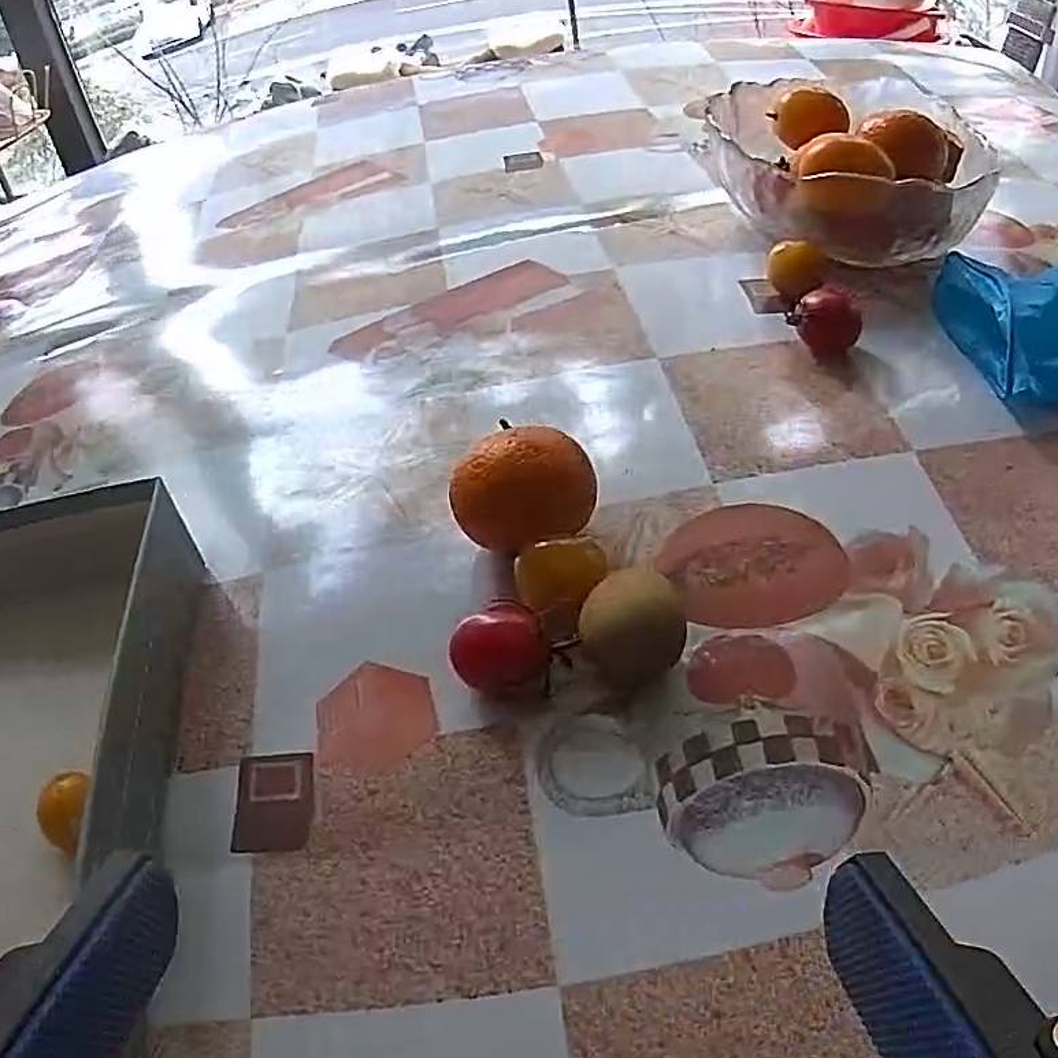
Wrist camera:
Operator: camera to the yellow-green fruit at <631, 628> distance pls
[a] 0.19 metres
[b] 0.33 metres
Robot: [a]
